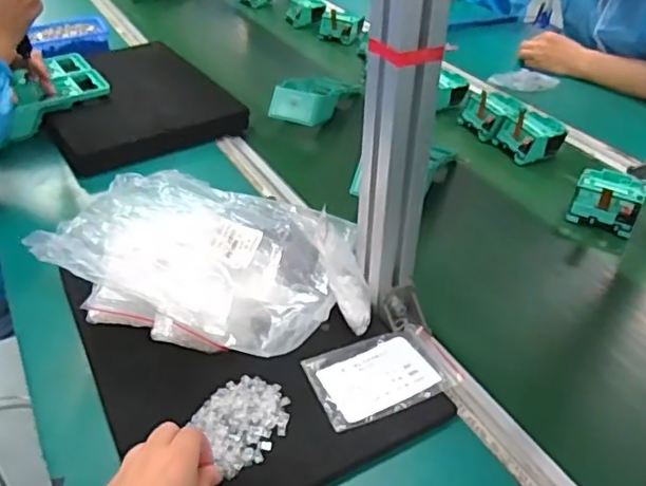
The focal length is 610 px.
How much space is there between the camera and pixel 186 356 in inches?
20.79

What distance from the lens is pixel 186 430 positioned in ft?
1.405

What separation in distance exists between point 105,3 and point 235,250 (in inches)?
42.67

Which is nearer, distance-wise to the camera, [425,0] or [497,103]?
[425,0]

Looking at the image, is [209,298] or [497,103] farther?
[497,103]

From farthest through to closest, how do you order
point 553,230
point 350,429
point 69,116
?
point 69,116, point 553,230, point 350,429

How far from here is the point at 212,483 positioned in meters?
0.425

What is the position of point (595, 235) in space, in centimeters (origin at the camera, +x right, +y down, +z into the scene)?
(32.1, -0.9, 71.6)

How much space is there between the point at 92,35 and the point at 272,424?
0.877 meters

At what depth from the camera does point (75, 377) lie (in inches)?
20.02

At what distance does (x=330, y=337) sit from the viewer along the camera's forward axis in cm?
54.7

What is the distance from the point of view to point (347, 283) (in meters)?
0.563

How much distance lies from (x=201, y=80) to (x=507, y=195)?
0.497 m

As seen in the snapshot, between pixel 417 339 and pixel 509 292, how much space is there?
16.5 centimetres

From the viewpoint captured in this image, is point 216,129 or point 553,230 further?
point 216,129

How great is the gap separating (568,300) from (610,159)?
0.314 meters

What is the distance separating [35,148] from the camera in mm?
851

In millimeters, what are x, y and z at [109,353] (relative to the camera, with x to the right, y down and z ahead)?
(-186, 96, 532)

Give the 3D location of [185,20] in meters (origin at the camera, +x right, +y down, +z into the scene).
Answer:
(-0.346, -0.558, 1.531)

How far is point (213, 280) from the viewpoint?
529 millimetres

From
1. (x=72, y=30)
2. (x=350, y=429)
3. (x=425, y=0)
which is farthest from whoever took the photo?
(x=72, y=30)

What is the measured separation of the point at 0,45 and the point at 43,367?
1.496 feet

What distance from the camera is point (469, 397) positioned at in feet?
1.671
